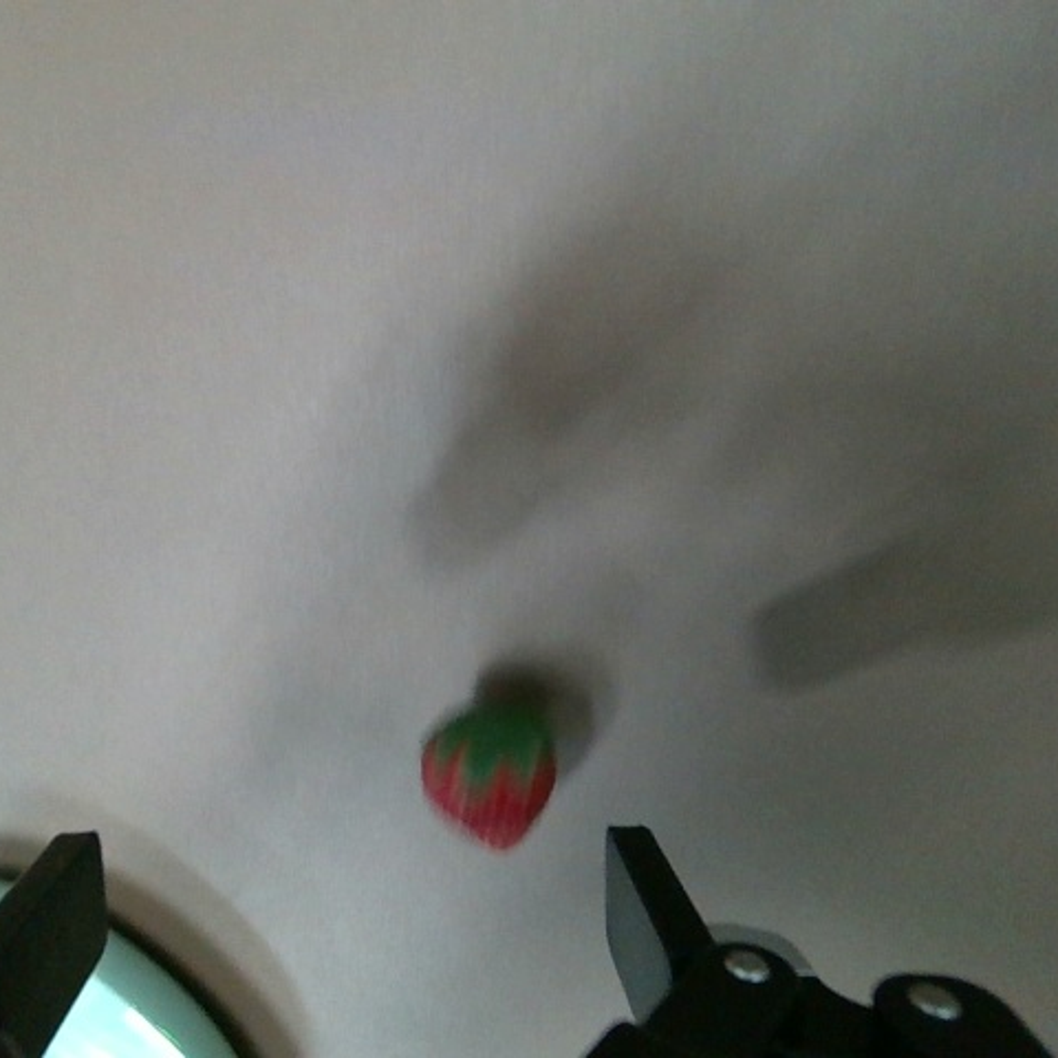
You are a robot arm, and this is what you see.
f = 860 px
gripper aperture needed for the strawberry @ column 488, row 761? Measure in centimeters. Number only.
2.7
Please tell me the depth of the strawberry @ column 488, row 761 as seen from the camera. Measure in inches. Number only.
7.1
